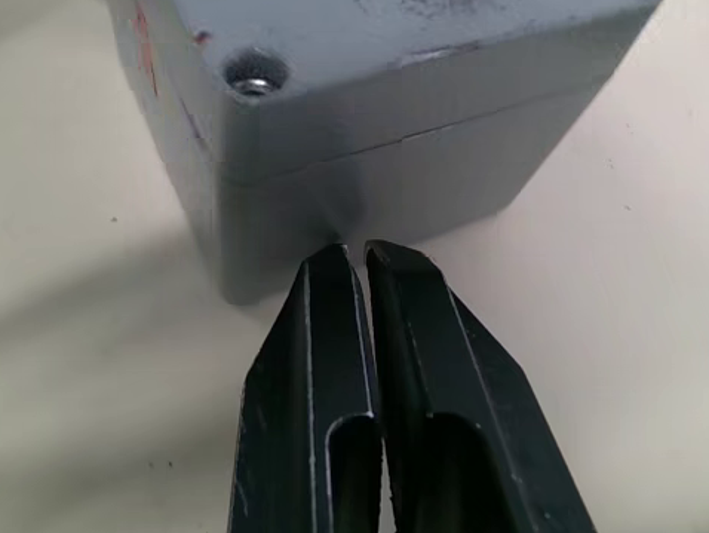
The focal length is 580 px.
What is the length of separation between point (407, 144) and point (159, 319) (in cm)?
5.2

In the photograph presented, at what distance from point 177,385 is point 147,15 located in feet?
0.190

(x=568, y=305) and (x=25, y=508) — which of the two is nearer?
(x=25, y=508)

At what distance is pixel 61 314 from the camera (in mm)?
97

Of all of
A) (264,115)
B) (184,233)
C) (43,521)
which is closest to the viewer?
(264,115)

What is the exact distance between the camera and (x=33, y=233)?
102 millimetres

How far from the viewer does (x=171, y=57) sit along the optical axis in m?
0.075

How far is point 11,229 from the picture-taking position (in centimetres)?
10.2

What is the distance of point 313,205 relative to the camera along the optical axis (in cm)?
8.4

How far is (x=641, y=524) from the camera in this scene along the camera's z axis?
10.0 centimetres

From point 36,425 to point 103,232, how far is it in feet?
0.115

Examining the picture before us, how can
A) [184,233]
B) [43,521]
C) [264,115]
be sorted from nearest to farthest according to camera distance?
[264,115], [43,521], [184,233]

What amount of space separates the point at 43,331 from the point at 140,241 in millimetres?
23

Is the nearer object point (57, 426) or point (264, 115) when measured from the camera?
point (264, 115)

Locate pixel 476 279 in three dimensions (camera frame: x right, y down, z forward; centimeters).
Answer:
(2.3, 0.2, 11.3)

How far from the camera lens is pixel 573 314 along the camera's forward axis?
4.47 inches

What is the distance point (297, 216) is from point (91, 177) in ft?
0.165

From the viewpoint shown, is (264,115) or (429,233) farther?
(429,233)

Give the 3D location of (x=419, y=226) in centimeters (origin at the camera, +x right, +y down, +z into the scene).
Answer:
(1.2, -0.7, 10.7)

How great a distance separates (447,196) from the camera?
10.1 centimetres

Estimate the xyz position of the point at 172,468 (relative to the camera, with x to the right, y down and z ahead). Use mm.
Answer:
(-28, 31, 90)

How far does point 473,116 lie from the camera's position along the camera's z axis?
82 mm
